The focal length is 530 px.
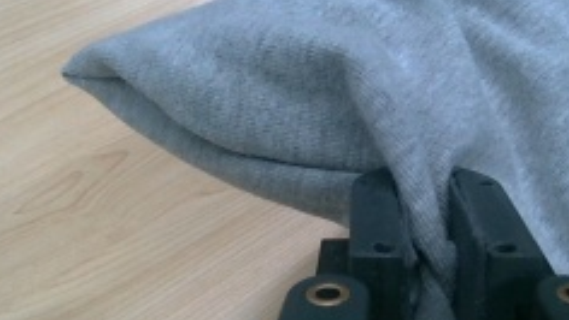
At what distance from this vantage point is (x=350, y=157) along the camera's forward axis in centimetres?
10.8

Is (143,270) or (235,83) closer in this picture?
(235,83)

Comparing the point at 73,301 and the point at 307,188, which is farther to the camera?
the point at 73,301

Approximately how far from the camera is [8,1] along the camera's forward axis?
39.0 centimetres

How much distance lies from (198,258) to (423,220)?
0.193 metres

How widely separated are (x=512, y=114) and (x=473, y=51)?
1.9 cm

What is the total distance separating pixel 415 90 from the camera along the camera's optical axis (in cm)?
10.7

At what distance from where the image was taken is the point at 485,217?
0.270ft

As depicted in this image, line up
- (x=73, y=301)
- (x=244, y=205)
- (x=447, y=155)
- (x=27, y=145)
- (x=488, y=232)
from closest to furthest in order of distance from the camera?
(x=488, y=232)
(x=447, y=155)
(x=73, y=301)
(x=244, y=205)
(x=27, y=145)

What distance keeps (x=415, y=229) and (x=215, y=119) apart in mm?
46

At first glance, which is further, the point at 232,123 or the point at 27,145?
the point at 27,145

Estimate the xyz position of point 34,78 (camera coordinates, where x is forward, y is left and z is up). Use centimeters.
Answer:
(34.6, 14.8, 4.9)

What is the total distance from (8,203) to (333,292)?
26.5 cm

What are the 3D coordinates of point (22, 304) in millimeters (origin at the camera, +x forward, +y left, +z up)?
(260, 118, -67)

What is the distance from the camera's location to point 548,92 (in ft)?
0.418

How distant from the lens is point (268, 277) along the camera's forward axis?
0.262 meters

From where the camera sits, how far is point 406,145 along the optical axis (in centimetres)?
9.5

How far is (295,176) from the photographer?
0.115 metres

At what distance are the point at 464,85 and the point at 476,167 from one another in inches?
0.78

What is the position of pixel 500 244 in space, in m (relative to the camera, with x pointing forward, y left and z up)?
(0.075, -0.033, -0.013)

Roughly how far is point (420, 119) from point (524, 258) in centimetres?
3.9

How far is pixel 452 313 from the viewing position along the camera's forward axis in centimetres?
9.1

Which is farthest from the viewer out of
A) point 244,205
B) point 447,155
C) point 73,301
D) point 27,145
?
point 27,145
